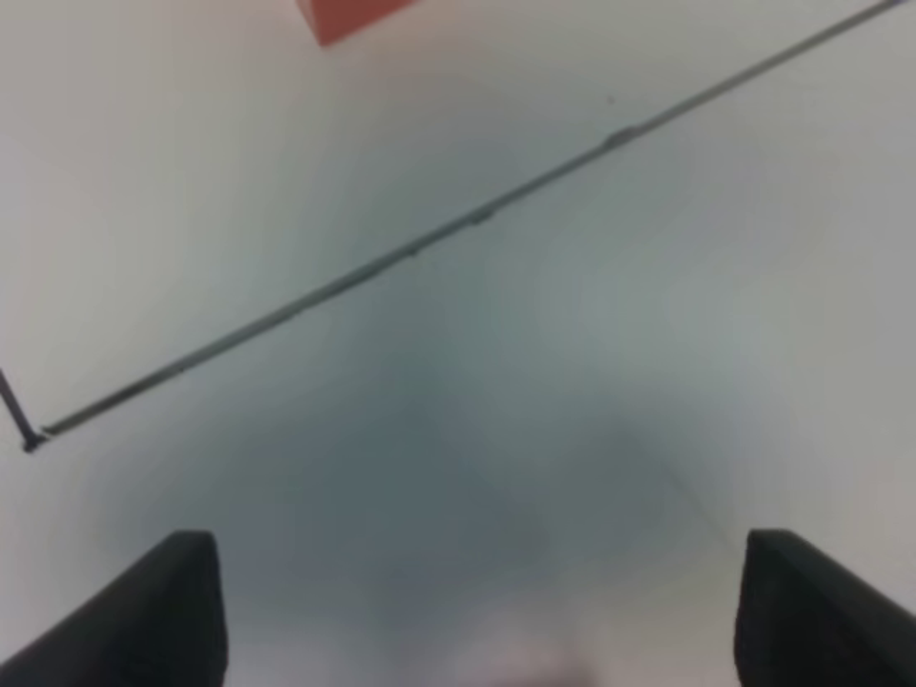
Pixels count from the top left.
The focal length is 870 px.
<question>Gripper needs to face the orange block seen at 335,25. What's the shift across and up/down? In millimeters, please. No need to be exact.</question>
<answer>Just 31 millimeters left and 66 millimeters up.</answer>
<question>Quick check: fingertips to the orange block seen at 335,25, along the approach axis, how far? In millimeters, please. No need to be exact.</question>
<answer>Close to 101 millimeters.</answer>
